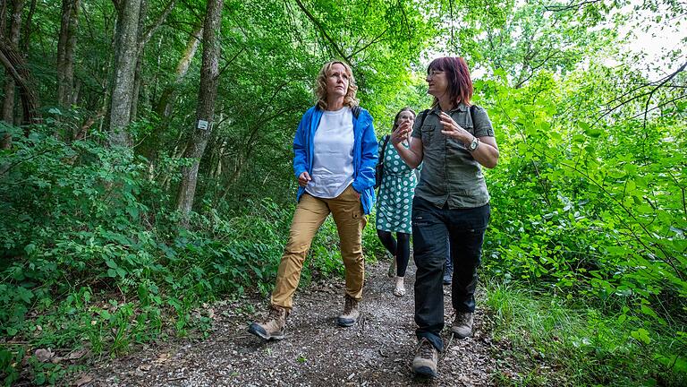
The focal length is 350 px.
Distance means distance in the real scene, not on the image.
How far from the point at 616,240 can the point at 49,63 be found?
37.9ft

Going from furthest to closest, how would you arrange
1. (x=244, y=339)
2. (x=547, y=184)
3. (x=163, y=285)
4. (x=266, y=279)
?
(x=547, y=184) → (x=266, y=279) → (x=163, y=285) → (x=244, y=339)

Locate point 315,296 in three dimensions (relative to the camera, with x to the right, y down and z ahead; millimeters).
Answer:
(-318, 1166, 3920)

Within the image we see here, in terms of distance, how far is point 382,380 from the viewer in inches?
90.9

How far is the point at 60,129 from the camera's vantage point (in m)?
3.62

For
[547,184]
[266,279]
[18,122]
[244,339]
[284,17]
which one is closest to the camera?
[244,339]

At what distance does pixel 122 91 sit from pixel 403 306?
161 inches

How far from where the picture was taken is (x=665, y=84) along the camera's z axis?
192 inches

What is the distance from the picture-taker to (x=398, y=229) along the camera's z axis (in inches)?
157

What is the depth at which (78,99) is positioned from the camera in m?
10.2

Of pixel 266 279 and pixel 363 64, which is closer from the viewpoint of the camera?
pixel 266 279

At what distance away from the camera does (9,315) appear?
98.0 inches

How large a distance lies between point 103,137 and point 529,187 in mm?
5057

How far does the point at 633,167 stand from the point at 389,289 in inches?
110

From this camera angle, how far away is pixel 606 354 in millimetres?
2504

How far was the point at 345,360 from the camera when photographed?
256 centimetres

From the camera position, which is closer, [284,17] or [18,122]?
[284,17]

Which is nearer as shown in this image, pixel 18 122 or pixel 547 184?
pixel 547 184

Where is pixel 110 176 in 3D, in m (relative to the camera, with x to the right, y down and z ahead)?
(-2.05, -0.15, 3.06)

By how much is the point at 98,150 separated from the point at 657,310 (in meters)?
5.84

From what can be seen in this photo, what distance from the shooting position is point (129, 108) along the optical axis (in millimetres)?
4215

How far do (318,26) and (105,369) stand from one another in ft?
19.0

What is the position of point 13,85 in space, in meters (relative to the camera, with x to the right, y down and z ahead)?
(-6.08, -1.99, 6.40)
